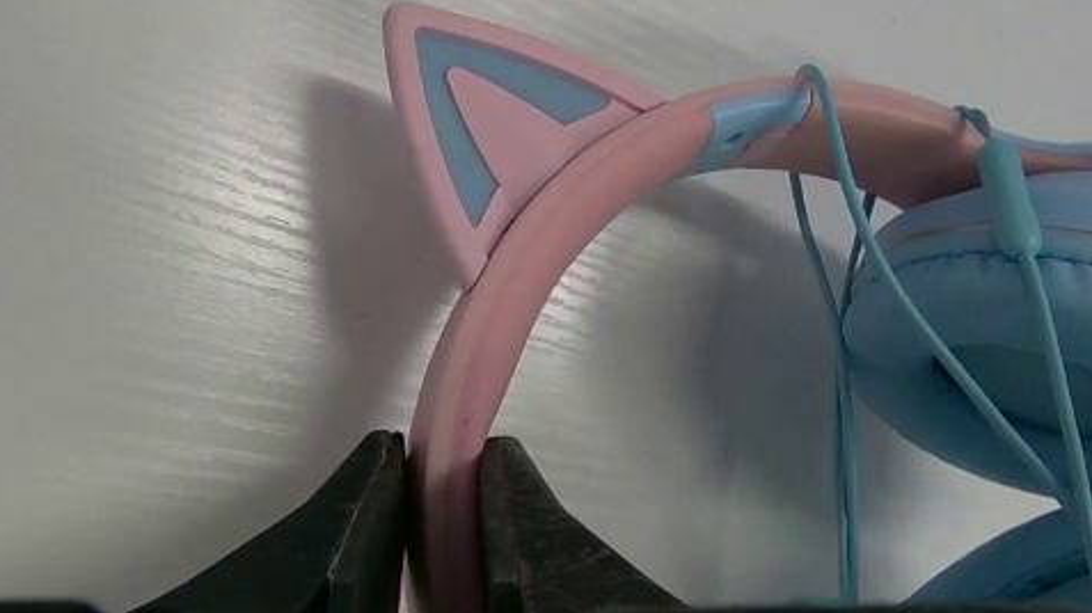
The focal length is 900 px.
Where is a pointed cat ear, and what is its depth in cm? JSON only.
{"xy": [500, 106], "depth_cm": 14.6}
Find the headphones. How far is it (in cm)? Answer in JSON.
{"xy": [1033, 250], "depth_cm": 15.1}
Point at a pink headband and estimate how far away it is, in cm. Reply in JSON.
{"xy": [534, 145], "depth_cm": 14.7}
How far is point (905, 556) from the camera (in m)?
0.237
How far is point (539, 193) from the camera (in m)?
0.144
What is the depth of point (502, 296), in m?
0.136
